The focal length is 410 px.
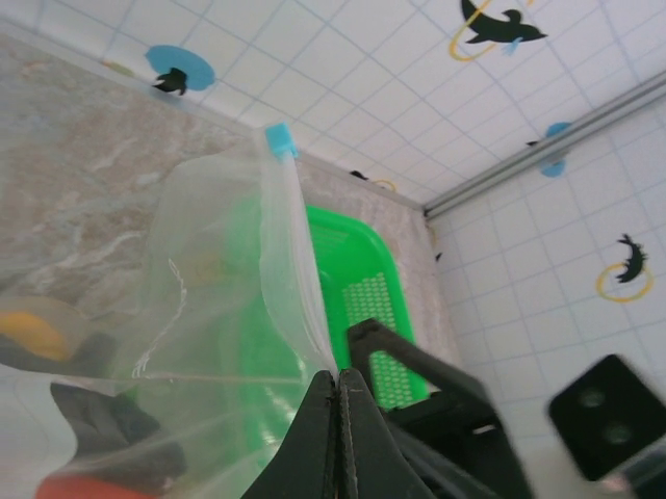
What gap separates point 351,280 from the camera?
23.48 inches

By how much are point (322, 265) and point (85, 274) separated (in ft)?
1.00

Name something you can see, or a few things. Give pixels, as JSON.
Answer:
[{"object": "zipper", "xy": [295, 250]}, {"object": "blue slider", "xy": [279, 138]}]

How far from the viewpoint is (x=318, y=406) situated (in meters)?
0.07

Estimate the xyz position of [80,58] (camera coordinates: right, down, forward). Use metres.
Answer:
(-0.297, -0.228, 0.477)

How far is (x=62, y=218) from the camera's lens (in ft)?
1.27

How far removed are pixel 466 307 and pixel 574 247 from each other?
0.796ft

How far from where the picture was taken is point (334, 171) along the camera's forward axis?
2.520 feet

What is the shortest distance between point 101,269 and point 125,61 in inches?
11.49

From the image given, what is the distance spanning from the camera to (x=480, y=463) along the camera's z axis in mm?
169

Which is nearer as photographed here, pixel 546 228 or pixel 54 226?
pixel 54 226

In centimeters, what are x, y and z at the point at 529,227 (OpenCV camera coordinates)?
(39.7, -4.9, 81.7)

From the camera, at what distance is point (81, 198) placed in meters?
0.41

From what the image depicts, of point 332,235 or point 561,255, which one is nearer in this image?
point 332,235

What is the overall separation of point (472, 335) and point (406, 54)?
0.57m

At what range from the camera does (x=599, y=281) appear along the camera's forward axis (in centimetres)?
71.1

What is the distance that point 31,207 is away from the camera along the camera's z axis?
374 mm
